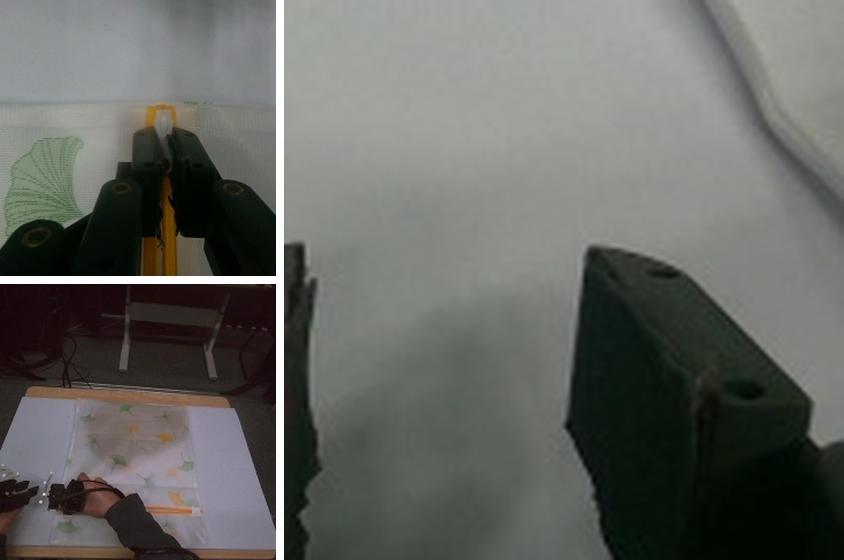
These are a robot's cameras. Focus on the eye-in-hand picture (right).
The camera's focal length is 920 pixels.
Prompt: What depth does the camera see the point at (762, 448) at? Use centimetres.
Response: 7.8

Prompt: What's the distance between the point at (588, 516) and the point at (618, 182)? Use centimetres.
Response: 5.2

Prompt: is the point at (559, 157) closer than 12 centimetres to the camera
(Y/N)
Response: N.

